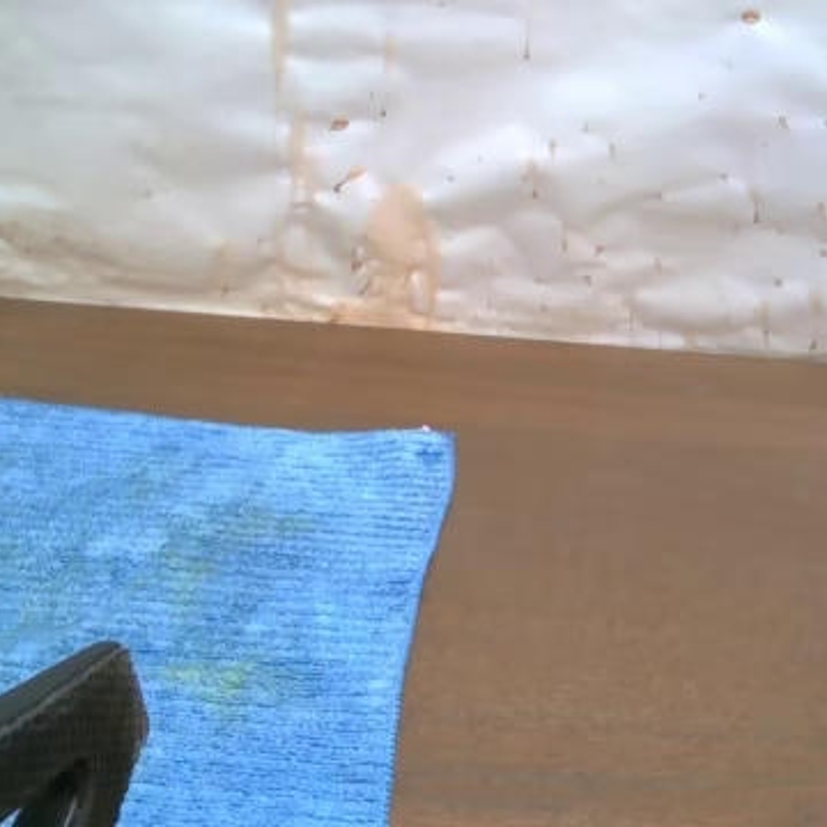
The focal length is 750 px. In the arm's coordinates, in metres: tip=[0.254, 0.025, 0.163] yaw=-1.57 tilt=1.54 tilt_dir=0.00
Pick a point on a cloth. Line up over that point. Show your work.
Cloth: at (106, 573)
Spot straight below the gripper: below the image
Error right in the image ≈ -0.179 m
Error up in the image ≈ 0.191 m
Image right, in the arm's axes = (cos(yaw), sin(yaw)) = (cos(-1.57), sin(-1.57)) = (0.001, -1.000)
Image up, in the arm's axes = (-sin(yaw), cos(yaw)) = (1.000, 0.001)
Move = error right * image right + error up * image up = -0.179 * (0.001, -1.000) + 0.191 * (1.000, 0.001) = (0.191, 0.179) m
Target = tip + move = (0.254, 0.025) + (0.191, 0.179) = (0.445, 0.204) m
Length of the move = sqrt(0.191^2 + 0.179^2) = 0.262 m
Already lined up (within 0.02 m)? 0.262 >= 0.02, so no
